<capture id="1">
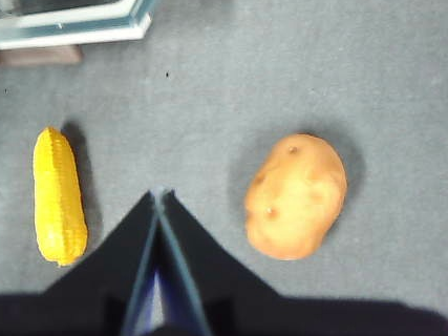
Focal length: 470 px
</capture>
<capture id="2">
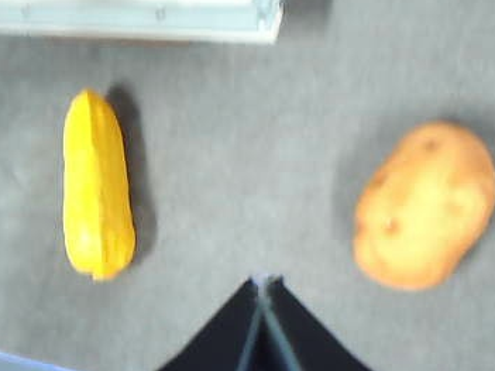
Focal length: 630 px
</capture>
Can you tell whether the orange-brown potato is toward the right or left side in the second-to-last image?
right

